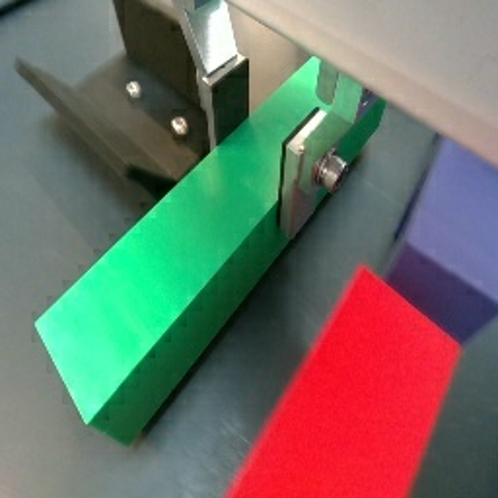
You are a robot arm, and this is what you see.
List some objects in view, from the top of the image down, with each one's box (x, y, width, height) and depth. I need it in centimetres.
1. blue block: [387, 140, 111, 202], 9.1 cm
2. red block: [228, 268, 233, 230], 7.1 cm

